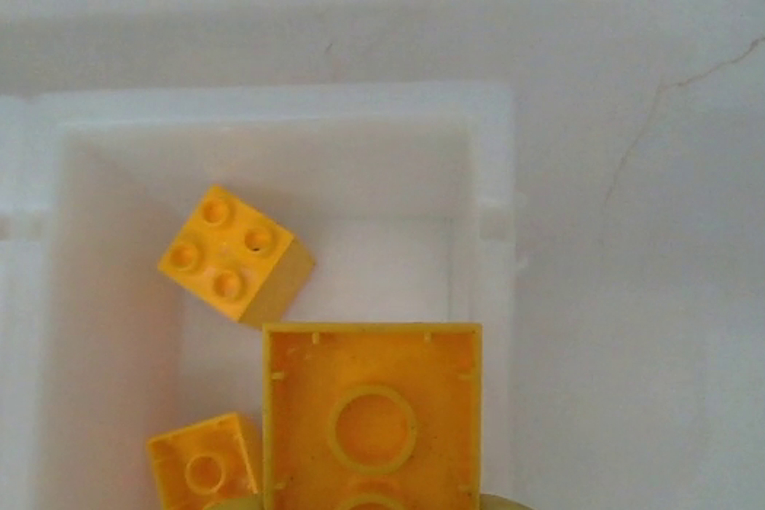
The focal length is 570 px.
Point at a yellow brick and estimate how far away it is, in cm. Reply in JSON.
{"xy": [232, 257], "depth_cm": 17.2}
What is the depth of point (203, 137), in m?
0.146
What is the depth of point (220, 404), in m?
0.205
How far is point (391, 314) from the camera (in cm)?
20.2
